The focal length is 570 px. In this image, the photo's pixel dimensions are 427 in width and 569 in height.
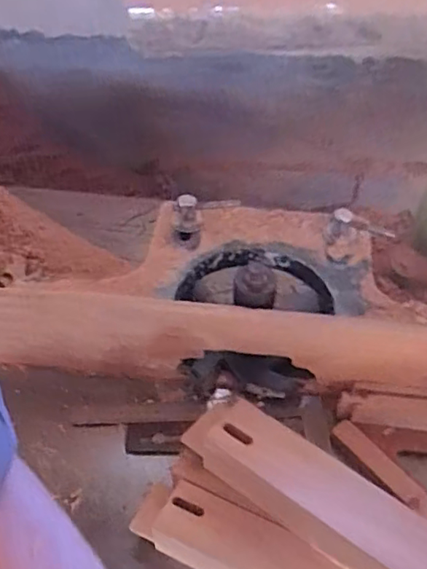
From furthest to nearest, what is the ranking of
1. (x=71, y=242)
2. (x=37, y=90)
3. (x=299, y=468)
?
1. (x=37, y=90)
2. (x=71, y=242)
3. (x=299, y=468)

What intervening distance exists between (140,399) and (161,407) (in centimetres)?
2.8

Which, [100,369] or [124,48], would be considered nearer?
[100,369]

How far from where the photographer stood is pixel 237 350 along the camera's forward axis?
645 millimetres

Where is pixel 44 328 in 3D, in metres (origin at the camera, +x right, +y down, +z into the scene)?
(-0.199, 0.056, 0.672)

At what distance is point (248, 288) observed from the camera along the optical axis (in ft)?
2.025

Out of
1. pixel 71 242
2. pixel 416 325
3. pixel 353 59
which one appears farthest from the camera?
pixel 353 59

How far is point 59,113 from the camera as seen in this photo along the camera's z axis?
1604 mm

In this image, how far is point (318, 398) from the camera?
677 millimetres

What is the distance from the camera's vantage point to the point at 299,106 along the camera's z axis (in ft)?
5.121

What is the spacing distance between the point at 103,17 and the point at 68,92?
19.1 centimetres

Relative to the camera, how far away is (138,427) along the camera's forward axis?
652 millimetres

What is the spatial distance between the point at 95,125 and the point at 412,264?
3.444 ft

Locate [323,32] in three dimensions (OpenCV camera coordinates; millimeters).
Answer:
(95, -205, 548)

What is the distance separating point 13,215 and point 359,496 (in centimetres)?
69.3

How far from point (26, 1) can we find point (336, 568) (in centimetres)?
149.0

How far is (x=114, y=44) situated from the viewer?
1.545 meters

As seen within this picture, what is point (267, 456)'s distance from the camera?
496 mm

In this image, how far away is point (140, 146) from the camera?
1.667 metres

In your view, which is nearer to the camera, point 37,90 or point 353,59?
point 353,59

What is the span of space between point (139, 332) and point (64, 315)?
87 millimetres

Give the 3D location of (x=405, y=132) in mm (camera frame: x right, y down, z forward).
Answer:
(479, -353, 1534)

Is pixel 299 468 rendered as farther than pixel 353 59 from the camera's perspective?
No
